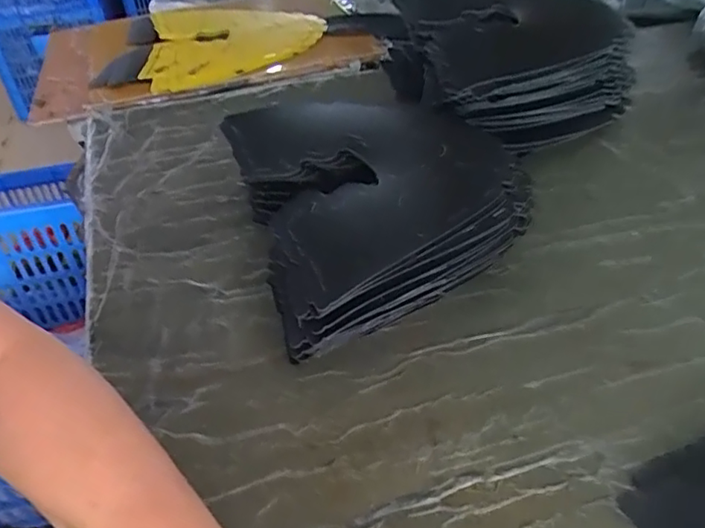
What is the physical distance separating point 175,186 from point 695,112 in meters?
0.603

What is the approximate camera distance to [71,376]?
32.7 centimetres

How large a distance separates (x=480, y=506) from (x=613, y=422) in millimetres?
110

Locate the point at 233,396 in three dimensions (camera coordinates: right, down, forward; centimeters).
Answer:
(-8.1, 9.1, 39.4)

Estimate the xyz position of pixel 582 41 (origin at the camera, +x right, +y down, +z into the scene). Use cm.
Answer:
(23.7, -23.0, 60.9)

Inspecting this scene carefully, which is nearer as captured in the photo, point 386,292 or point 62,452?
point 62,452

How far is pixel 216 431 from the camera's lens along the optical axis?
371 millimetres

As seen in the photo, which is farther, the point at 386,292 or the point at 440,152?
the point at 440,152

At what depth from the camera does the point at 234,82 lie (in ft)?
2.399

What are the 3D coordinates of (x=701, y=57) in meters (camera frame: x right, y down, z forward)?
(0.438, -0.259, 0.743)

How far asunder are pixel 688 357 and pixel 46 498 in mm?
419

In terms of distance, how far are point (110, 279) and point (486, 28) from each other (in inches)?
17.46

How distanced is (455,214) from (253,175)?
0.560 feet

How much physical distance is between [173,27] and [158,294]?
545 millimetres

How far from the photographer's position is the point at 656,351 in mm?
423

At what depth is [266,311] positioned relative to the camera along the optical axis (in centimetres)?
45.4

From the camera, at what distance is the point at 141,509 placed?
27.5 centimetres

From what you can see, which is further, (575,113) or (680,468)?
(575,113)

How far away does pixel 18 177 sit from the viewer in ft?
4.187

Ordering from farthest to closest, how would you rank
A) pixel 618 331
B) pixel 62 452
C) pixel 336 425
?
pixel 618 331, pixel 336 425, pixel 62 452

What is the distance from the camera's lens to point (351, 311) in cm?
37.7

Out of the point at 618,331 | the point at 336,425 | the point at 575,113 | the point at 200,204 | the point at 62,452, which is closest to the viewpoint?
the point at 62,452

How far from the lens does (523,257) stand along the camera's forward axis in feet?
1.648
